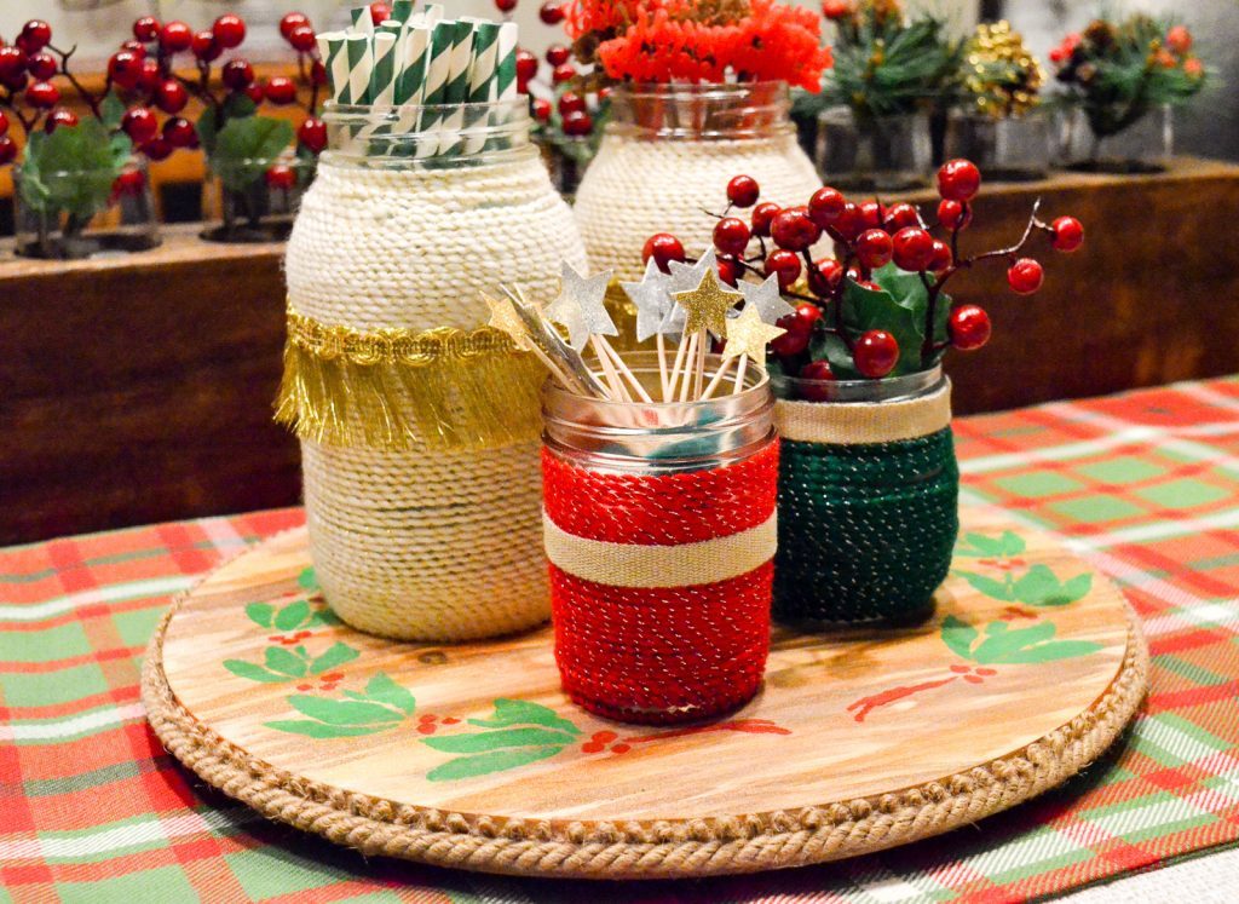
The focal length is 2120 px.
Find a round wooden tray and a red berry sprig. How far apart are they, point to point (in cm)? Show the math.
Round wooden tray: at (649, 786), depth ≈ 61.9 cm
Red berry sprig: at (862, 264), depth ≈ 68.4 cm
Gap in the image plane ≈ 17.3 cm
Depth gap = 68.4 - 61.9 = 6.5 cm
Distance = √(gap in the image plane² + depth gap²) = √(17.3² + 6.5²) = 18.5 cm
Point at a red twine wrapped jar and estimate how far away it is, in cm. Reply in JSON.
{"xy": [660, 548], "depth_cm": 63.5}
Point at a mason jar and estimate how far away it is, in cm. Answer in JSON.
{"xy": [422, 368], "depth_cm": 68.4}
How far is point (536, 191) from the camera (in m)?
0.700
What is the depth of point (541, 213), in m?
0.698
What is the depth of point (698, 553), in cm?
63.8
